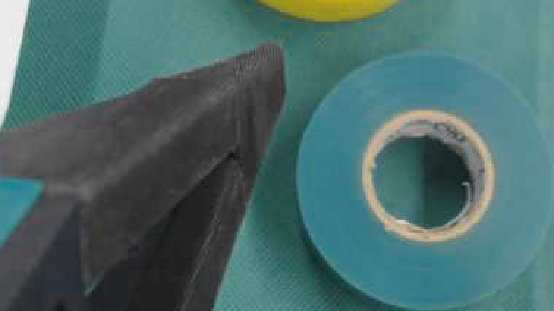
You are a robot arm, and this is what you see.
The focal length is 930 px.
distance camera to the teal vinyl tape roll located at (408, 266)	245 mm
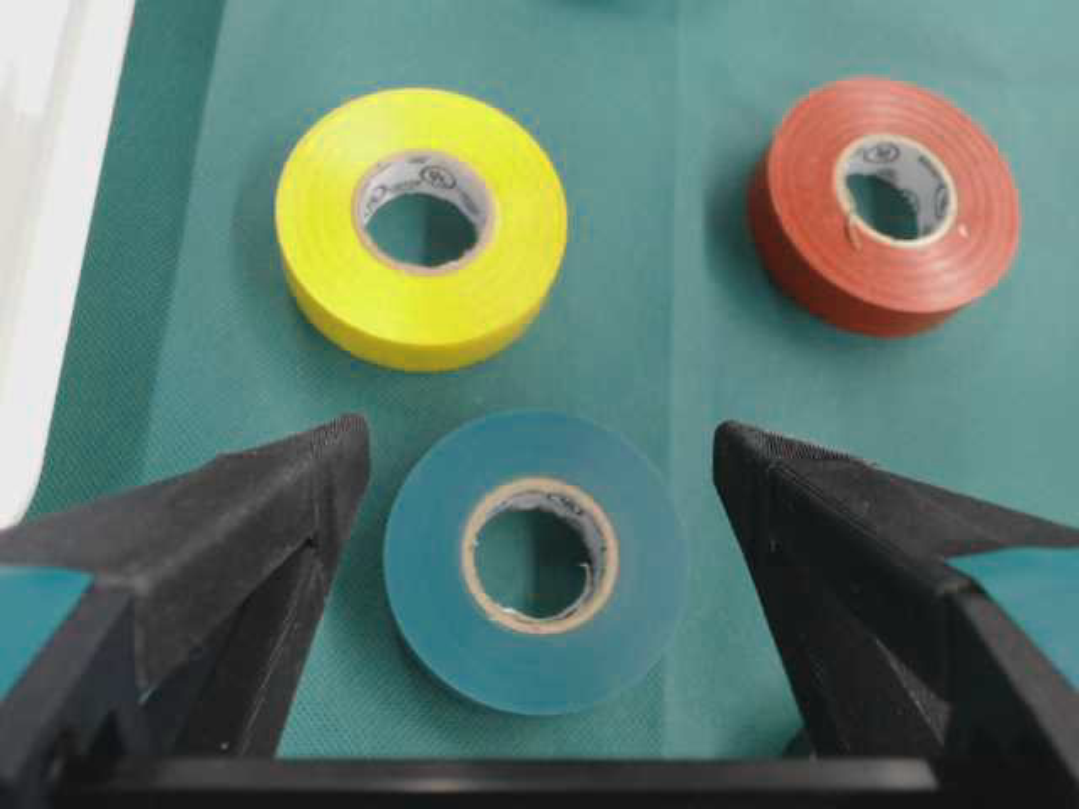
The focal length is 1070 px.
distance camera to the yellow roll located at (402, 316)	262 mm
